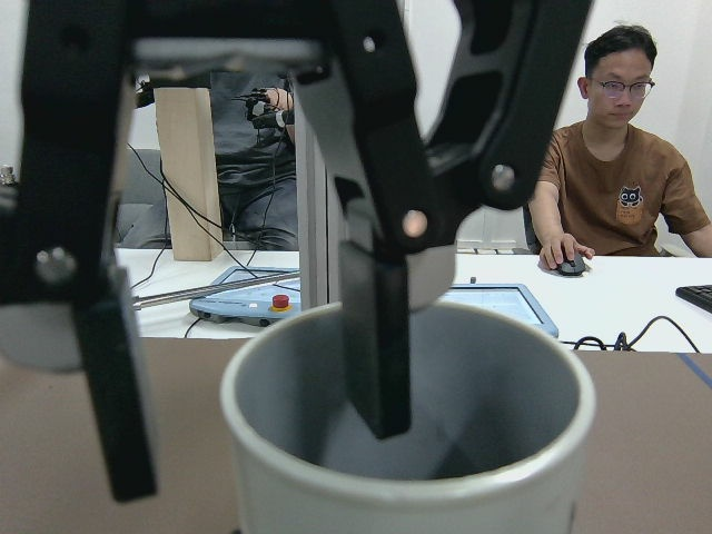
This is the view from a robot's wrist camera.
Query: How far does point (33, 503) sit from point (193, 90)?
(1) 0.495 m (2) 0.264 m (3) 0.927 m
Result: (3) 0.927 m
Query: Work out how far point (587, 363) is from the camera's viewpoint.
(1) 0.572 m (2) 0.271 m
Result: (1) 0.572 m
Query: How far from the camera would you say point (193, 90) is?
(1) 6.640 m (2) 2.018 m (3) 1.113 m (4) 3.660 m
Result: (3) 1.113 m
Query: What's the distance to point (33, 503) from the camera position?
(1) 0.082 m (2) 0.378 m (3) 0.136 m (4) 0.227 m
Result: (2) 0.378 m
